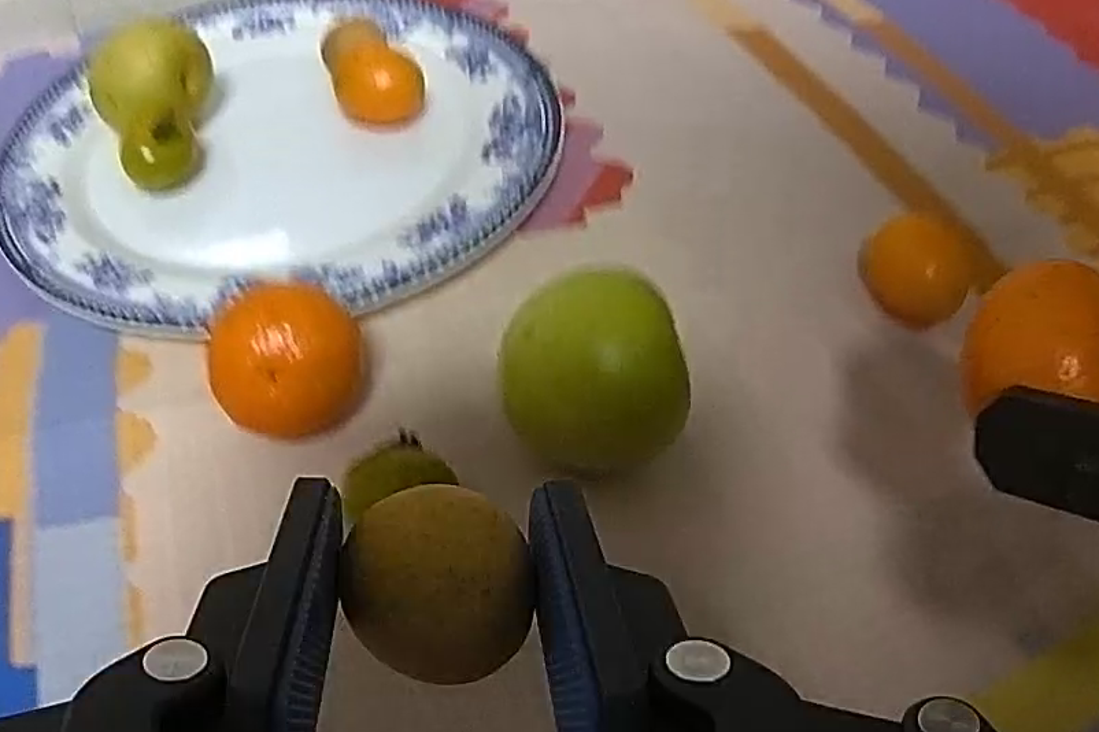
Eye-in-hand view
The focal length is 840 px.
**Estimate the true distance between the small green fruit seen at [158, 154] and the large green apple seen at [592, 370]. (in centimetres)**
About 17.6 cm

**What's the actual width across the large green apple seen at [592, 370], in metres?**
About 0.043 m

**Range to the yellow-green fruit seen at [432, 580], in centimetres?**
About 10.0 cm

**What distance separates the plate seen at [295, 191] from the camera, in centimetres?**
About 29.4 cm

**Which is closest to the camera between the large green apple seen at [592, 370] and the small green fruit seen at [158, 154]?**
The large green apple

